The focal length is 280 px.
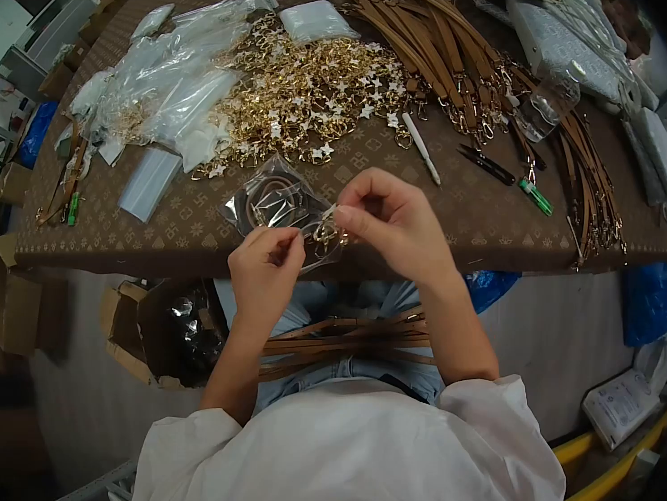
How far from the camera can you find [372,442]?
7.78 inches

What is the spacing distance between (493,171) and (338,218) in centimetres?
29.0

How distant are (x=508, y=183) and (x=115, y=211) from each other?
65.6 cm

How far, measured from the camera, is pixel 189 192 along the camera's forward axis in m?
0.37

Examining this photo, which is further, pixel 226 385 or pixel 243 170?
pixel 243 170

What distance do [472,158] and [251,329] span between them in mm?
381

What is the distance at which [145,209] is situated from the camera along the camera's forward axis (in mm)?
372

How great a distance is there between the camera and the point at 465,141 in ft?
1.20

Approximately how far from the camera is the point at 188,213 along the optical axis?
0.37 meters

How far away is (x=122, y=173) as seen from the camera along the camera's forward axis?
1.282 feet

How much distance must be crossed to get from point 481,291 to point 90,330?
181.2 cm

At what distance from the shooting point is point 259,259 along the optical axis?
0.26 m

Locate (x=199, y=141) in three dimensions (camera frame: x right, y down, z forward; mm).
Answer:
(-204, -173, 367)

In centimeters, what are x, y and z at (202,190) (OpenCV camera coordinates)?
(-19.5, -9.2, 37.5)

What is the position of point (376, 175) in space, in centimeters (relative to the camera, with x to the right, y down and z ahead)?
(3.5, -6.0, 21.4)

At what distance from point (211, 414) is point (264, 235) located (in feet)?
0.73

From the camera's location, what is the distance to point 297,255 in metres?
0.29

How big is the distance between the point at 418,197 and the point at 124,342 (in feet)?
3.86

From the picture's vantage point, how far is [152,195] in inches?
14.77
